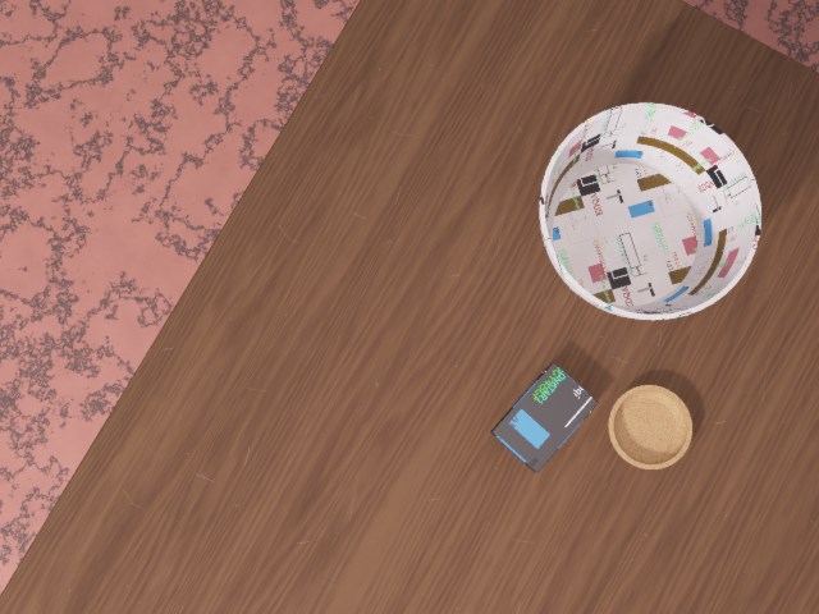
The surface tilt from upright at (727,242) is 14 deg.
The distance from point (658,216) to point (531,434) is 0.266 metres.
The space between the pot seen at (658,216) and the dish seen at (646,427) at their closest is 0.071 metres.
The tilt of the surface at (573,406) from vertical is 90 deg.
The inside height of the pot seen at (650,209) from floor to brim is 0.104 metres.
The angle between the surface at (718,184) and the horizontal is 76 deg.
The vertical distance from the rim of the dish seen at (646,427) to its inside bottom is 0.013 metres.
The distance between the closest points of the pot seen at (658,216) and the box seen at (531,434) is 0.069 metres.
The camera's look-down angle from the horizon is 81 deg.
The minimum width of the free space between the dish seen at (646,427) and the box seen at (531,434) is 0.016 metres.
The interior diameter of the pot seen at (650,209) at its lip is 0.200 metres.
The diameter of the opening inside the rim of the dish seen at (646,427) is 0.074 metres.
